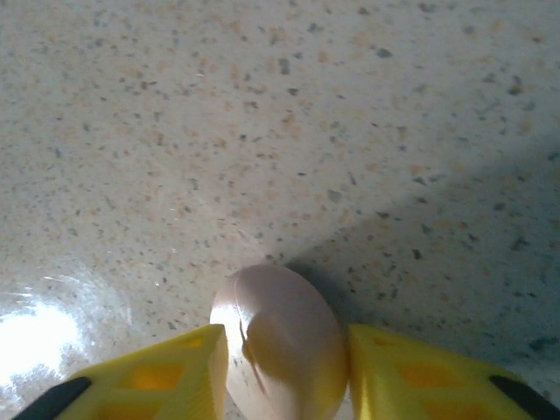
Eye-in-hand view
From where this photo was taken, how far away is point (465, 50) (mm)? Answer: 77 mm
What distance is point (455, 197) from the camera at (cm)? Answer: 8.4 cm
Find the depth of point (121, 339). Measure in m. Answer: 0.167 m
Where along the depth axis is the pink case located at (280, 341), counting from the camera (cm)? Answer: 8.5 cm
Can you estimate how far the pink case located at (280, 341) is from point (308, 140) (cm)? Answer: 5.6 cm
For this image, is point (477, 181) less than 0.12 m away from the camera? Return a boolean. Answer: true
